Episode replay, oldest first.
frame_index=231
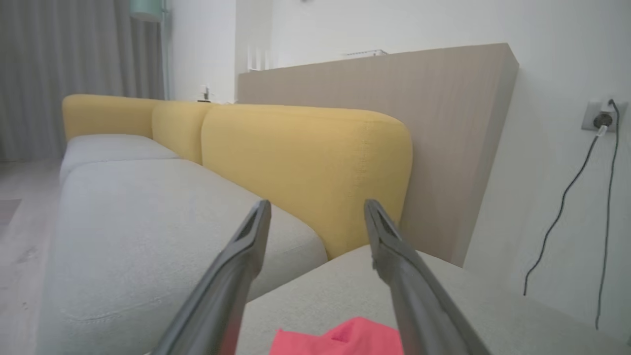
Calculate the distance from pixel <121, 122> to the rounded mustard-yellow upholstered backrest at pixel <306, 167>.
About 83.5 inches, straight-line.
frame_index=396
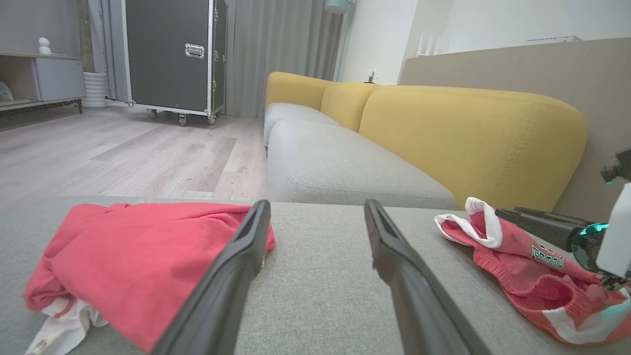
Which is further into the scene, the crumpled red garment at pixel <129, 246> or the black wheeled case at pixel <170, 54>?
The black wheeled case is deeper.
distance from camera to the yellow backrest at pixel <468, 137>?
About 31.6 inches.
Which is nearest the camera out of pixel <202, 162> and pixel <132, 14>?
Pixel <202, 162> sits closer.
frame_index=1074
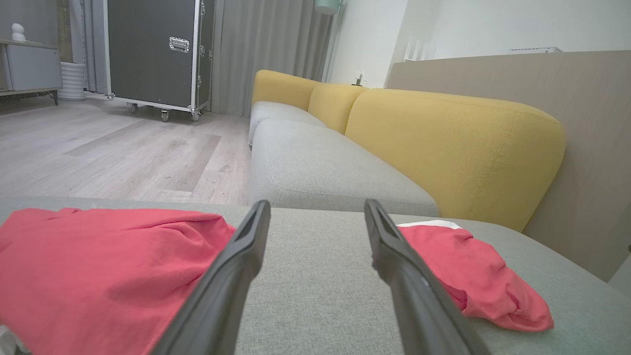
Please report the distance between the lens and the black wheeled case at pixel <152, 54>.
Its depth is about 78.7 inches.
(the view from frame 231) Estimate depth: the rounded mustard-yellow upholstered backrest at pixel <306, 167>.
29.9 inches, roughly.
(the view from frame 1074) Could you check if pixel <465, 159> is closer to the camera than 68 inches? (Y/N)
Y
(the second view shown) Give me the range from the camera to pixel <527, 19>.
About 46.2 inches from the camera.
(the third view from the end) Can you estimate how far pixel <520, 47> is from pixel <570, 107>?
Close to 10.2 inches.
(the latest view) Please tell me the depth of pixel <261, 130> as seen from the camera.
I'd say 48.7 inches.
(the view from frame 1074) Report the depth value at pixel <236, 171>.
The depth is 58.4 inches.
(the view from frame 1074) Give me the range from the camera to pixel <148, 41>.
Looks like 76.7 inches.
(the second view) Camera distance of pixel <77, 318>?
Roughly 6.4 inches from the viewpoint.
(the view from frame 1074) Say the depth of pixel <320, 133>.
About 50.2 inches.
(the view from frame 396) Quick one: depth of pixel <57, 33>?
81.3 inches.
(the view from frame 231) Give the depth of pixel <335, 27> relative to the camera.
Roughly 52.4 inches from the viewpoint.
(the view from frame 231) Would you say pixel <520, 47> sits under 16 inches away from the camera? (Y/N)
N
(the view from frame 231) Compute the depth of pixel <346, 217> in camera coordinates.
About 26.7 inches from the camera.
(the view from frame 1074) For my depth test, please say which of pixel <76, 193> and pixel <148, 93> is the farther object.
Pixel <148, 93>, by depth.
